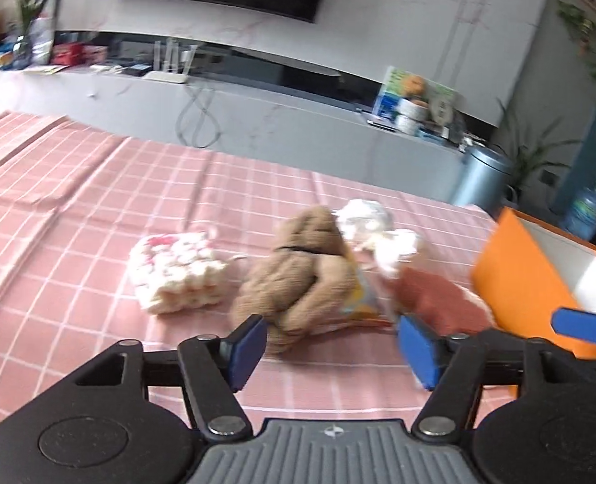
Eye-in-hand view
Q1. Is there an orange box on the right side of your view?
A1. Yes, there is.

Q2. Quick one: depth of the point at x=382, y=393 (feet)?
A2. 0.9 feet.

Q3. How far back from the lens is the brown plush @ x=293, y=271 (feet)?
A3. 0.9 feet.

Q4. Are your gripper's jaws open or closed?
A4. The gripper's jaws are open.

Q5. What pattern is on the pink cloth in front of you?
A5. A grid of pale lines

